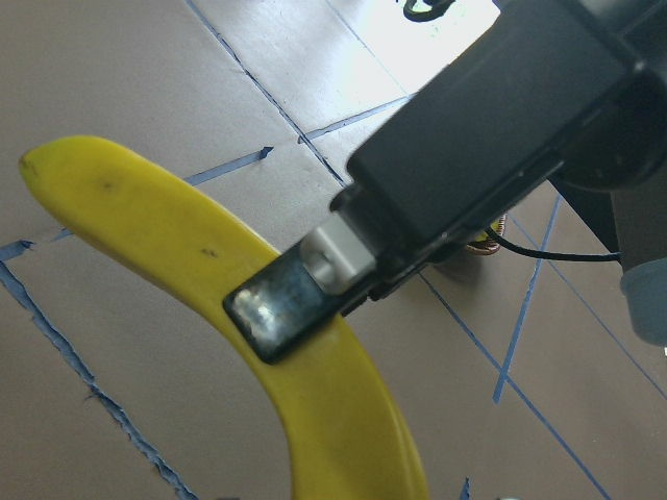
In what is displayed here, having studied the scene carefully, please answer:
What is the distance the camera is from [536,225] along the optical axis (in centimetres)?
100.5

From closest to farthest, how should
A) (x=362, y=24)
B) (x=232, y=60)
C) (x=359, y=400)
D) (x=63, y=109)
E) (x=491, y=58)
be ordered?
(x=491, y=58) < (x=359, y=400) < (x=63, y=109) < (x=232, y=60) < (x=362, y=24)

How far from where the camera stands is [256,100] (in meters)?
0.60

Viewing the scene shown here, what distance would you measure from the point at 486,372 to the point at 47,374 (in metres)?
0.48

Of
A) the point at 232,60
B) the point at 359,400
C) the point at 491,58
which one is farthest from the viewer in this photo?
the point at 232,60

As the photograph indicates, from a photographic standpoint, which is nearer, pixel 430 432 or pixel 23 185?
pixel 23 185

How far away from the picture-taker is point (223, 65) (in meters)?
0.60

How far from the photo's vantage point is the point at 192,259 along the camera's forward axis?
0.14 m

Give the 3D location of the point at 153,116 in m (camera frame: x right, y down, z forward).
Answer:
(-0.176, -0.134, 0.474)

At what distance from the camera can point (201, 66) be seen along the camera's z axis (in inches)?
22.41

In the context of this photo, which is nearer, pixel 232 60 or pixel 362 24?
pixel 232 60

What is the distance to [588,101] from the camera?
123 mm

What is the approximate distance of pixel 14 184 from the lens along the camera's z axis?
0.35 m

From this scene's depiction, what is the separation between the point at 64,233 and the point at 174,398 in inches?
5.65

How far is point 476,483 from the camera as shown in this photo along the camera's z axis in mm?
479

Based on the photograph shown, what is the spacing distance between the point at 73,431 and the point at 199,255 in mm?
217

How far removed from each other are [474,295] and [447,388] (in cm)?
19.0

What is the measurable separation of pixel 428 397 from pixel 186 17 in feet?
1.76

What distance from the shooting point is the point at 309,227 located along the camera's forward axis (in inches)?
20.99

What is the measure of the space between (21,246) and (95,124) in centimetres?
14.5

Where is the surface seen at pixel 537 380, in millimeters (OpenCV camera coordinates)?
(278, 175, 663)

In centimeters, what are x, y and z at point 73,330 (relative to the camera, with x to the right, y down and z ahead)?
(-17.1, 5.1, 31.8)

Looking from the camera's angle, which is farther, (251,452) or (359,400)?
(251,452)
